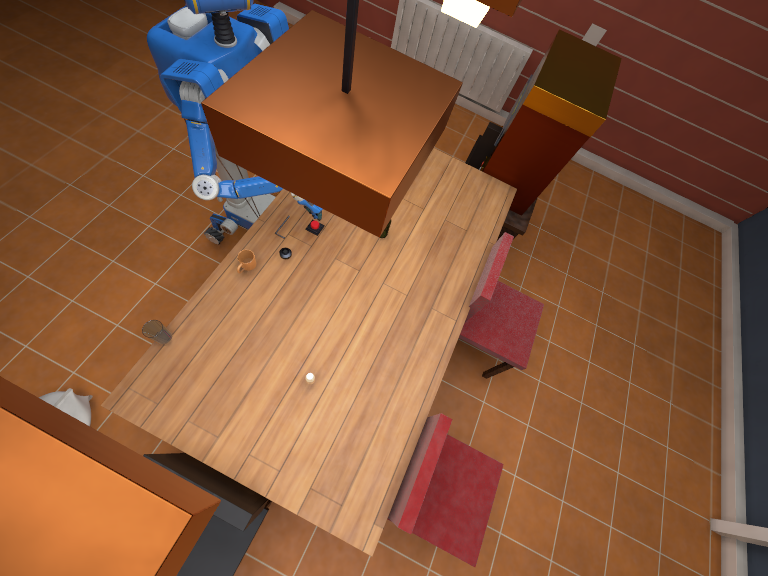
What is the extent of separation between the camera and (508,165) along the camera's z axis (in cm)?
199.8

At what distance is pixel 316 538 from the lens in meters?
1.843

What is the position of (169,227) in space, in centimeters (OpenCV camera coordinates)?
(-148.9, -42.0, 243.2)

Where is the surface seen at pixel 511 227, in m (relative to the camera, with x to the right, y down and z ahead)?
(0.807, -0.383, 2.216)

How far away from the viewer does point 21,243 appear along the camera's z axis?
7.272 feet

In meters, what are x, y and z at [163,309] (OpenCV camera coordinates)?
(-1.382, 0.135, 2.196)

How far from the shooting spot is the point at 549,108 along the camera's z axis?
1.649m

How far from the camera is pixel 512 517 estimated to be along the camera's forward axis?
204.2 centimetres

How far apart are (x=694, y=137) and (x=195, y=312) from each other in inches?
155.09

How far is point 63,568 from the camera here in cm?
27.1

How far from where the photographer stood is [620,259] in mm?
3014

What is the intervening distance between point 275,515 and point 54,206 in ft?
8.041

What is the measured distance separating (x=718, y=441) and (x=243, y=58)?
3.666 metres

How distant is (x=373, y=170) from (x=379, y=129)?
3.22 inches

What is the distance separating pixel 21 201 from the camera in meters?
2.330

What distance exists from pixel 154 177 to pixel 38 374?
1.457 metres

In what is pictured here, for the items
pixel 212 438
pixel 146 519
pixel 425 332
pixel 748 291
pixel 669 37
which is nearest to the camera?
pixel 146 519

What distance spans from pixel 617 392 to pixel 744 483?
886 mm

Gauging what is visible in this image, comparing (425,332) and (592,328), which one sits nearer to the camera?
(425,332)

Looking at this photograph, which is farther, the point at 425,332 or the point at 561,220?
the point at 561,220

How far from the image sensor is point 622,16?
2.535 meters

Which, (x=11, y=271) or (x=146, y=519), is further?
(x=11, y=271)

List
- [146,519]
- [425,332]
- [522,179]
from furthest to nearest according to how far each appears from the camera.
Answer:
[522,179]
[425,332]
[146,519]
